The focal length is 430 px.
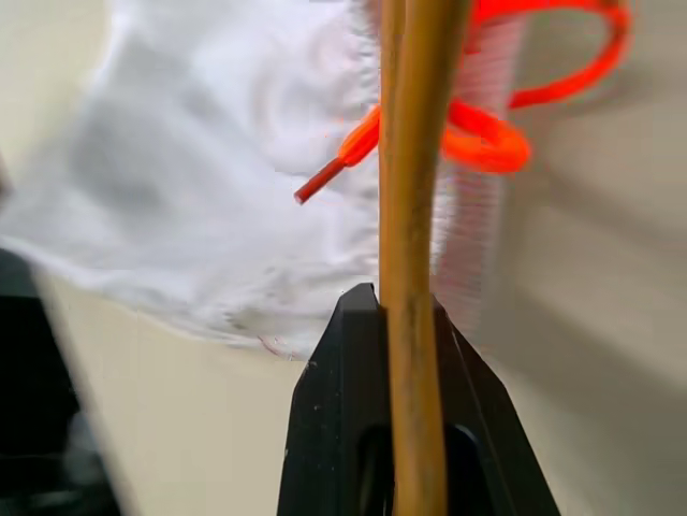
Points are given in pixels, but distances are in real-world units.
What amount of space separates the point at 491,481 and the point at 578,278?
3.15 inches

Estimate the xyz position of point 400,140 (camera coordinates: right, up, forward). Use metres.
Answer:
(0.008, 0.016, 0.059)

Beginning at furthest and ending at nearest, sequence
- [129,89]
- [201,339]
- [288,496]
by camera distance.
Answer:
1. [129,89]
2. [201,339]
3. [288,496]

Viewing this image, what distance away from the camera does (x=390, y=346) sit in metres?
0.066

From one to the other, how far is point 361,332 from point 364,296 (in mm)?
11

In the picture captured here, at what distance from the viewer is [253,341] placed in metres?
0.148

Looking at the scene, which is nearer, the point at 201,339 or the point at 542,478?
the point at 542,478

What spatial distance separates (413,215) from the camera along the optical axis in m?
0.061

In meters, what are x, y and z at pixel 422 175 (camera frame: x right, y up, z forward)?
(0.011, 0.012, 0.059)

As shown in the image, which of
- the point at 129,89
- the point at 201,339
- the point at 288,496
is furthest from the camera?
the point at 129,89

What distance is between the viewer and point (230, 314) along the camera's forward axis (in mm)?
155

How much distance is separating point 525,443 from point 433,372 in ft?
0.054

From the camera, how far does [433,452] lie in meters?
0.058

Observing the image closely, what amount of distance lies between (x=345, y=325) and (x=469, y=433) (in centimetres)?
2.5

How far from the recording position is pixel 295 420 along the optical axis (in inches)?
2.44

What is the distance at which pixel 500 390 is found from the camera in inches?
2.59

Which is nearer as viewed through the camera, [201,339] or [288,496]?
[288,496]

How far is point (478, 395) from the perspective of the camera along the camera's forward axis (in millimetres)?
64

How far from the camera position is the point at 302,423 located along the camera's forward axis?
61 millimetres

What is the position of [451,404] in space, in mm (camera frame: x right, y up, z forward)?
(16, -21, 62)

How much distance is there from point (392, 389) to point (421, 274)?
18 mm
